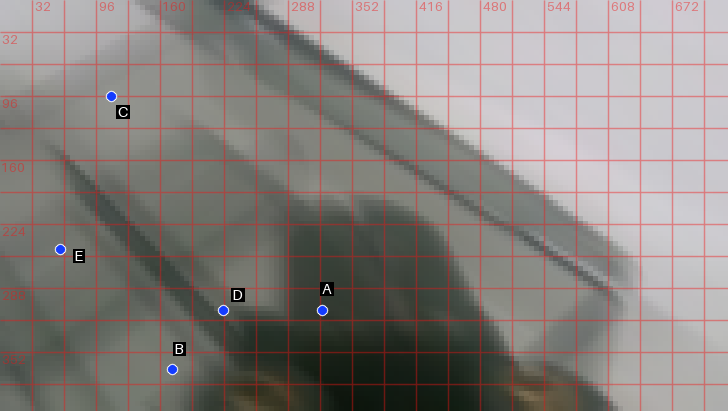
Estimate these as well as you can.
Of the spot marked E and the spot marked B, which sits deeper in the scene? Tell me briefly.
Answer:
The spot marked E is further.
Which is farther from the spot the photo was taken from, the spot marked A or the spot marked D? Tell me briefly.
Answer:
The spot marked D sits farther back.
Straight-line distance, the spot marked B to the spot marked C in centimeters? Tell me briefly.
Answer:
I'd say 10.1 cm.
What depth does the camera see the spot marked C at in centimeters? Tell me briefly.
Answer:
About 26.6 cm.
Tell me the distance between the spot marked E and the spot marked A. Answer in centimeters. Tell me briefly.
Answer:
The distance is about 20.1 cm.
